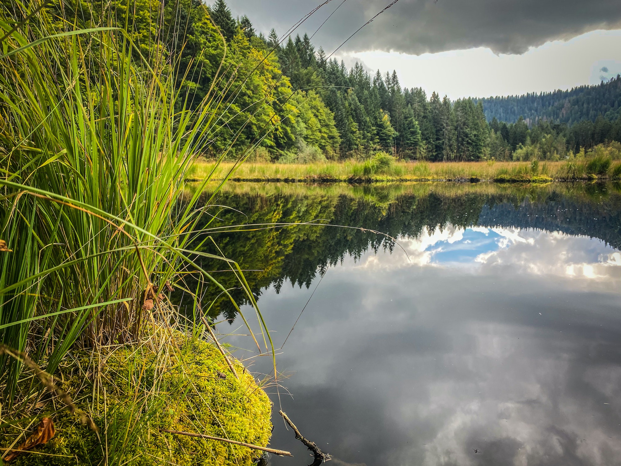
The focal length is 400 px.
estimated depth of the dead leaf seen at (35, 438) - 56cm
